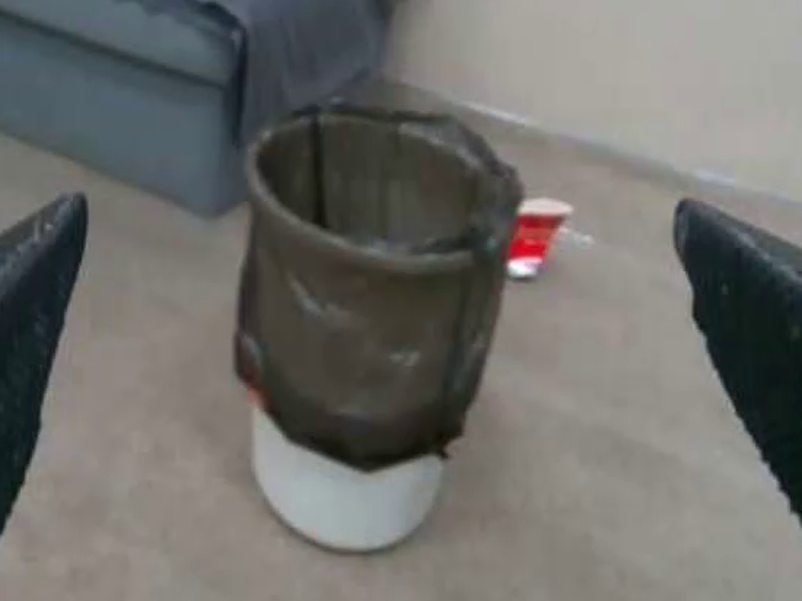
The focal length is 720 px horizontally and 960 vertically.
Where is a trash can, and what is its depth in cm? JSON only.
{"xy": [365, 315], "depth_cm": 53.7}
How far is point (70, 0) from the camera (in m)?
1.08
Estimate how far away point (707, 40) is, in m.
1.43
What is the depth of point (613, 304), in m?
1.05
